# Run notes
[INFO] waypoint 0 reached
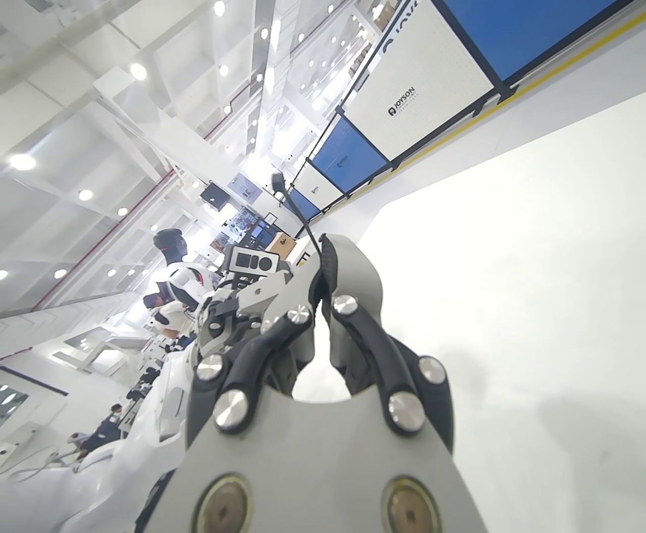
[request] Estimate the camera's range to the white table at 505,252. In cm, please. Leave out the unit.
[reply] 28.5
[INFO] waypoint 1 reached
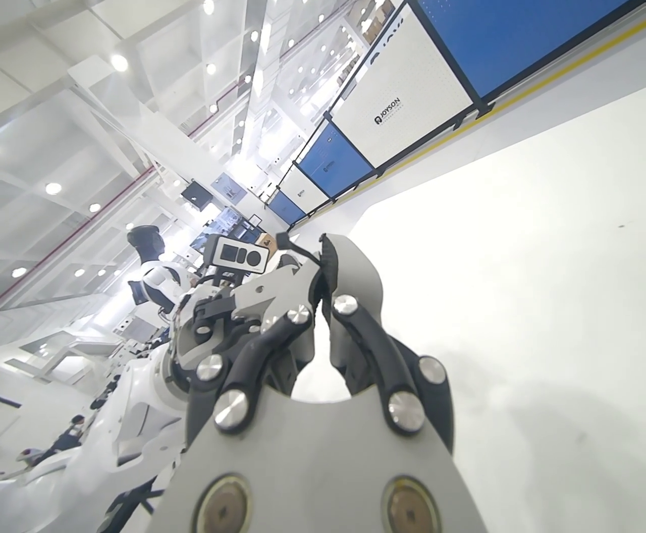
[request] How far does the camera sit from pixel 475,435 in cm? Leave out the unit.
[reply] 18.6
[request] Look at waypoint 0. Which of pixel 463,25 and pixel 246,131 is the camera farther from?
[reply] pixel 246,131
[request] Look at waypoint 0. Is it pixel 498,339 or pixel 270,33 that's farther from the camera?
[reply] pixel 270,33
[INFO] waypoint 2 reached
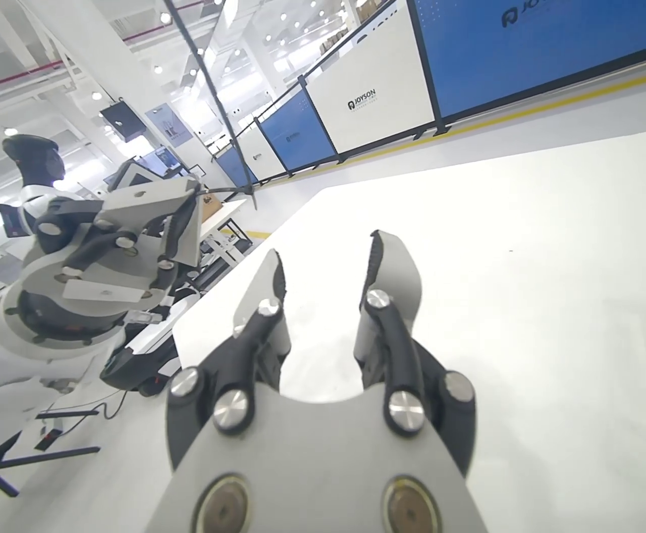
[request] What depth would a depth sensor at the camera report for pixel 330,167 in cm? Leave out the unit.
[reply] 337.9
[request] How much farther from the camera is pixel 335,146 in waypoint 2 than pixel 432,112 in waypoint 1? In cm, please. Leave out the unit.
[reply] 90.8
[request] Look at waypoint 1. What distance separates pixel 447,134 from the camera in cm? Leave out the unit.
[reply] 247.2
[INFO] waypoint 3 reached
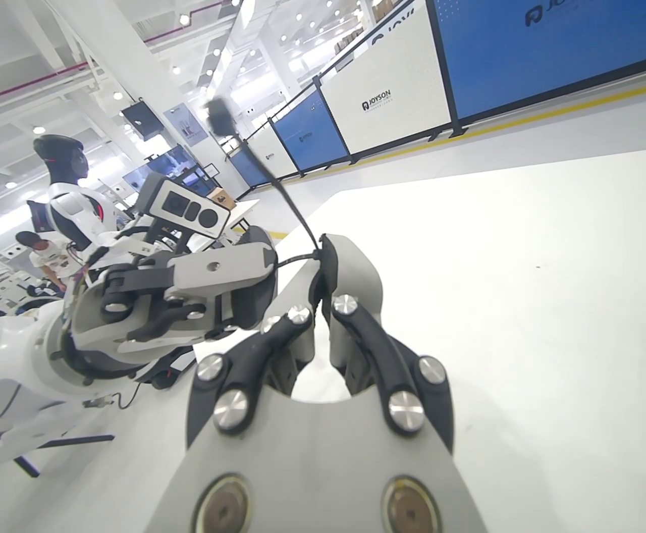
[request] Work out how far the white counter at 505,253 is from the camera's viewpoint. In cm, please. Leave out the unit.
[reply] 27.3
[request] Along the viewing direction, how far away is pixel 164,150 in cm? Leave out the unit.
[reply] 379.8
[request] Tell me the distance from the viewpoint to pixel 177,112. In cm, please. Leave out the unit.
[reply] 345.1
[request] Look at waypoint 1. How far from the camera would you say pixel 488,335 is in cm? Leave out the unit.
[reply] 22.5
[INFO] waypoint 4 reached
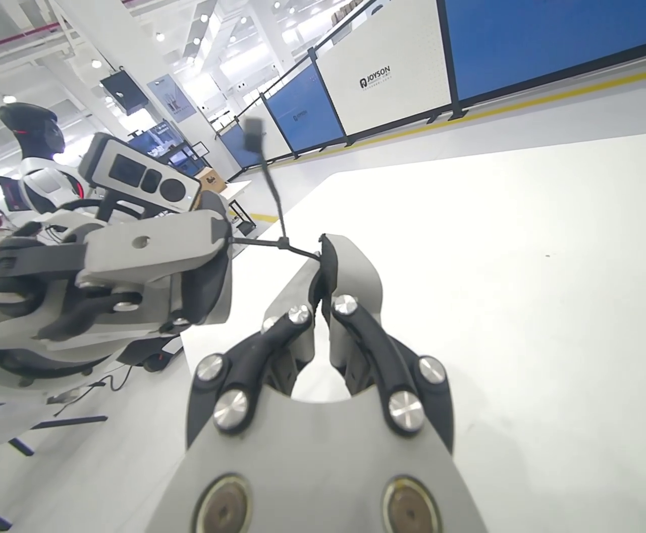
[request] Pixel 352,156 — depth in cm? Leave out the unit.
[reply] 279.8
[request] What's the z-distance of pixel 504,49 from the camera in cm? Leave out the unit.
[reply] 179.2
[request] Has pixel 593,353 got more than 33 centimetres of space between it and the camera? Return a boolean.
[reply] false
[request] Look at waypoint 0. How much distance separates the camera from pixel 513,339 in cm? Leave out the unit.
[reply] 22.1
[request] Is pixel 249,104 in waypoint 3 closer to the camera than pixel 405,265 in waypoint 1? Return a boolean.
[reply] false
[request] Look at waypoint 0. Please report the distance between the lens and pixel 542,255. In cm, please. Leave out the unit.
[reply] 24.7
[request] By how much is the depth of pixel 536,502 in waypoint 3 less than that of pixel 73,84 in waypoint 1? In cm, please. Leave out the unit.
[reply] 261.0
